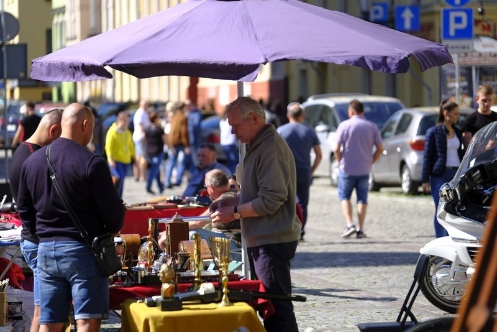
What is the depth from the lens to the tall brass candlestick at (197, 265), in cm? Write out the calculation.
Edges: (196, 233), (196, 290)
True size across the view ≈ 34.5 cm
Apparent size = 290 - 233 = 57 px
Focal length ≈ 2180 px
Depth = focal length * true size / apparent size = 2180 * 34.5 / 57 = 1319.5 cm
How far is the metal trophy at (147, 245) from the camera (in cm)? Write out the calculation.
Edges: (154, 219), (144, 264)
True size across the view ≈ 28.9 cm
Apparent size = sqrt((154 - 144)^2 + (264 - 219)^2) = 46 px
Depth = focal length * true size / apparent size = 2180 * 28.9 / 46 = 1369.6 cm
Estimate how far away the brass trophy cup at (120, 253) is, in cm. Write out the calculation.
Edges: (117, 235), (125, 266)
True size across the view ≈ 21.0 cm
Apparent size = sqrt((125 - 117)^2 + (266 - 235)^2) = 32 px
Depth = focal length * true size / apparent size = 2180 * 21.0 / 32 = 1430.6 cm
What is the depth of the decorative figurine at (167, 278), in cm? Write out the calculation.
Edges: (165, 263), (170, 298)
True size across the view ≈ 19.6 cm
Apparent size = sqrt((170 - 165)^2 + (298 - 263)^2) = 35 px
Depth = focal length * true size / apparent size = 2180 * 19.6 / 35 = 1220.8 cm
